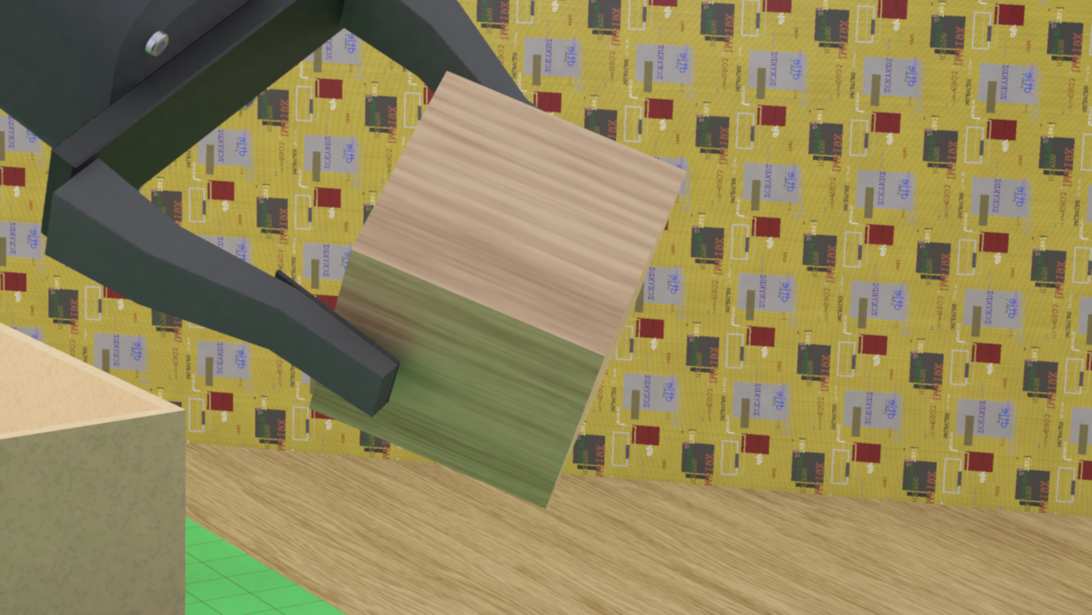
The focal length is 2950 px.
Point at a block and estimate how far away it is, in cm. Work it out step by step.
Pixel: (500, 283)
Edges: (417, 453), (560, 119)
Size in pixels = sqrt((560 - 417)^2 + (453 - 119)^2) = 363 px
True size: about 6.7 cm
Distance from the camera = focal length * true size / size in pixels = 2950 * 6.7 / 363 = 54.4 cm
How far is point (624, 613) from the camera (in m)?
3.944
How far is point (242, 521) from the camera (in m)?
4.278
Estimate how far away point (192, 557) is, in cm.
125.2
